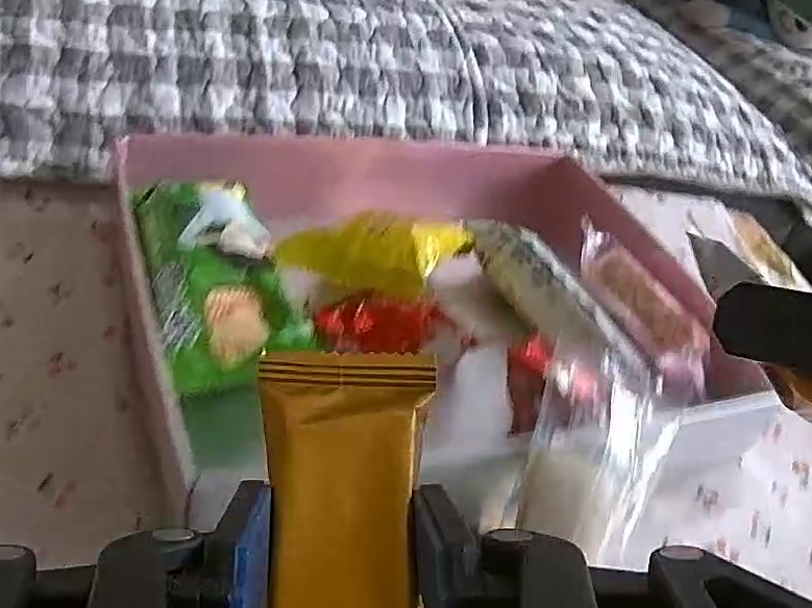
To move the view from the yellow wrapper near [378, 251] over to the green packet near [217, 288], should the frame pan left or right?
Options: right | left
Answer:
left
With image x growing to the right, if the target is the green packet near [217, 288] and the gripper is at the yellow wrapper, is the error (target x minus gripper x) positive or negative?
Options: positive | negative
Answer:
negative
